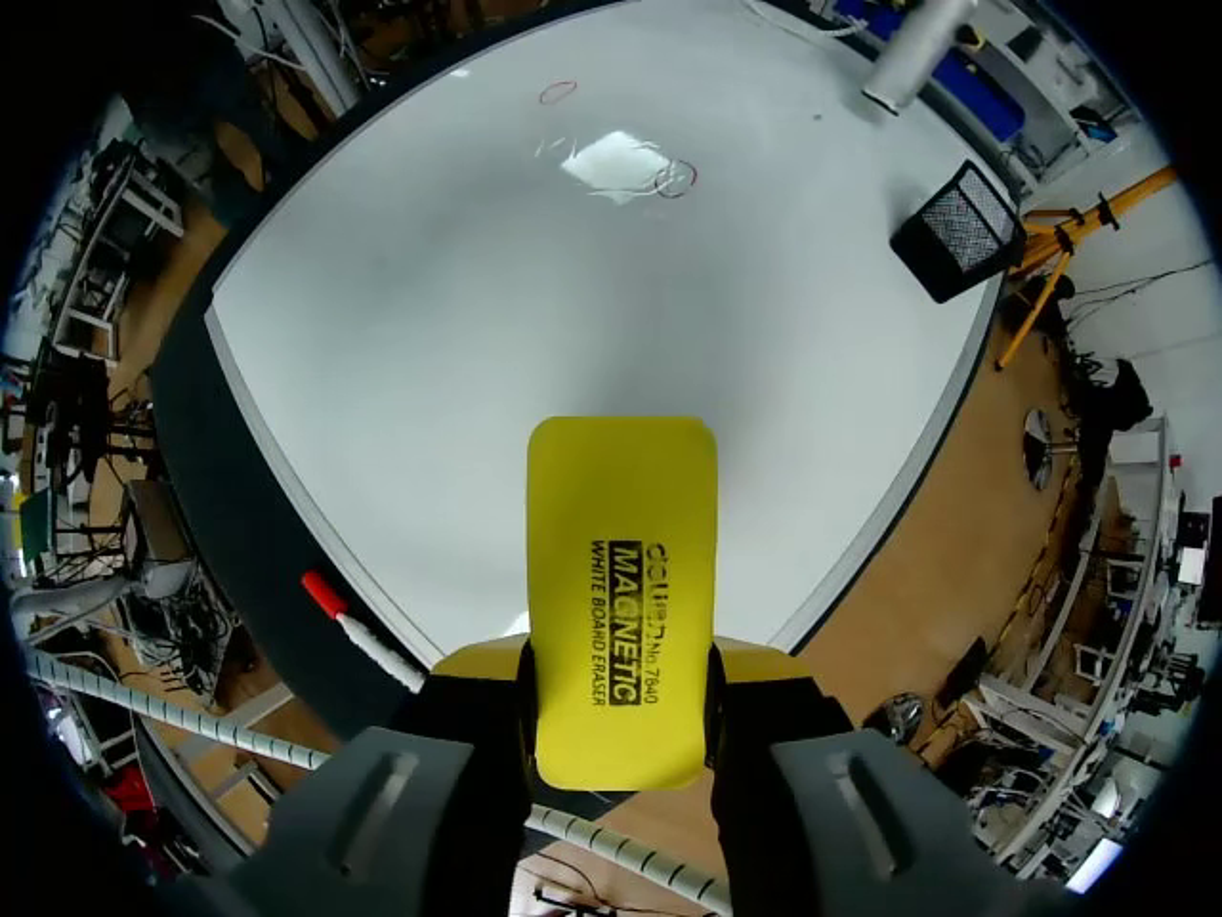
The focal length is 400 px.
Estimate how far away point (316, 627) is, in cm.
21.7
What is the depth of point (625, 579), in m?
0.093
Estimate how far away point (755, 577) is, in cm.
22.7
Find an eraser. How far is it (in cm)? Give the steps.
Pixel: (623, 593)
Edge pixels: (527, 603), (715, 603)
Apparent size = 715 - 527 = 188 px
Actual size ≈ 4.6 cm
Depth = focal length * actual size / apparent size = 400 * 4.6 / 188 = 9.8 cm
